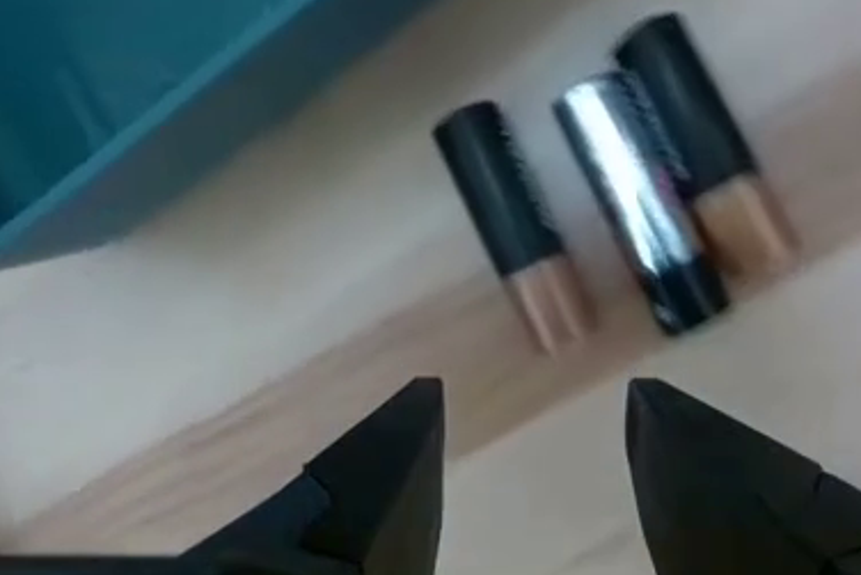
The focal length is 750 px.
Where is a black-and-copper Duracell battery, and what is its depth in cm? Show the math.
Position in the image: (502, 200)
Opposite edges: (460, 111), (572, 345)
Apparent size = sqrt((572 - 460)^2 + (345 - 111)^2) = 259 px
Actual size: about 4.8 cm
Depth = focal length * actual size / apparent size = 750 * 4.8 / 259 = 13.9 cm
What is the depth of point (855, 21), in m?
0.131
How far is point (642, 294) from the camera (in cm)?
14.2
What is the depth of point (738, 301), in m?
0.138
